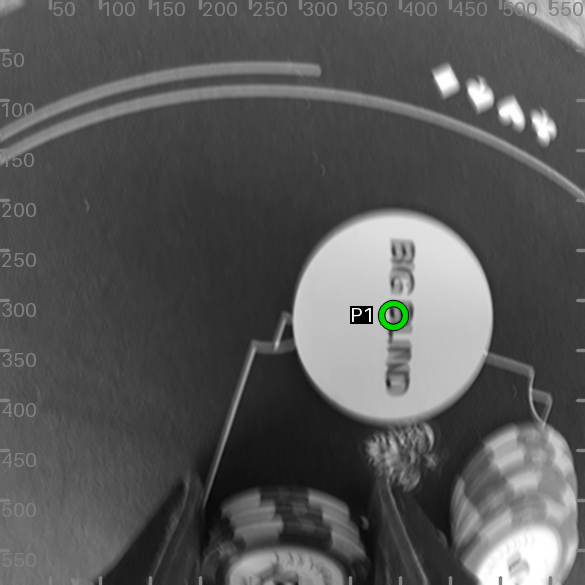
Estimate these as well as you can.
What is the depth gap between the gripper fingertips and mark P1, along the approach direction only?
Roughly 2.3cm
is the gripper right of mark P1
No
